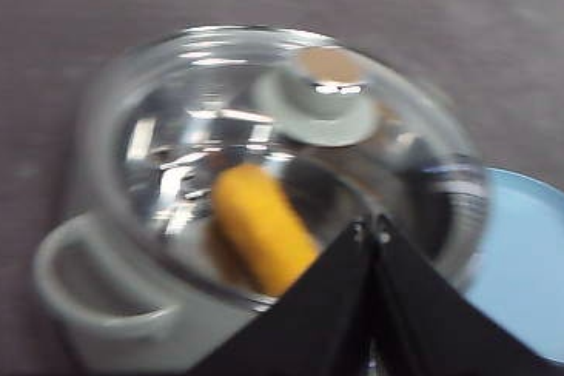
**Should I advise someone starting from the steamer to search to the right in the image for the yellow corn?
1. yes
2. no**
1

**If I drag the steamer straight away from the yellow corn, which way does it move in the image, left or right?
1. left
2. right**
1

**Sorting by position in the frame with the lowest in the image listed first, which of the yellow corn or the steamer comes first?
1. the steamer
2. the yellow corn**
2

